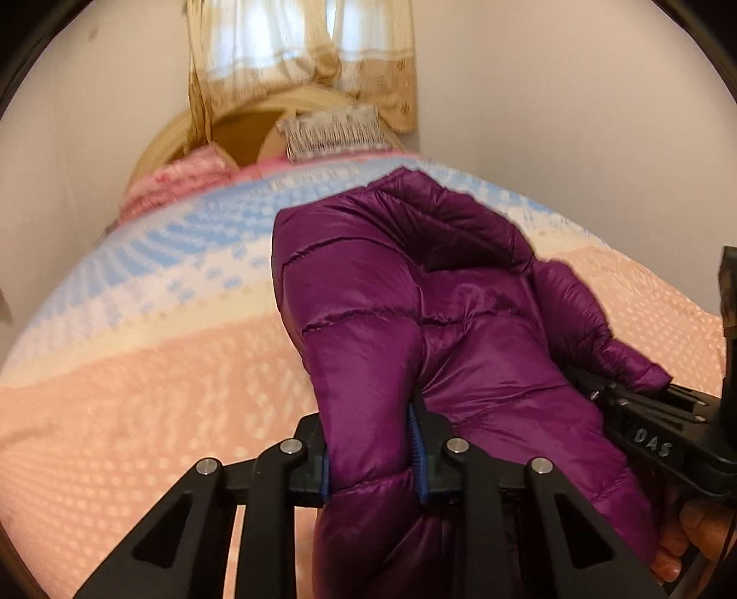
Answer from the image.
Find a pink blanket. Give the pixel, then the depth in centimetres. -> (175, 184), 97 centimetres
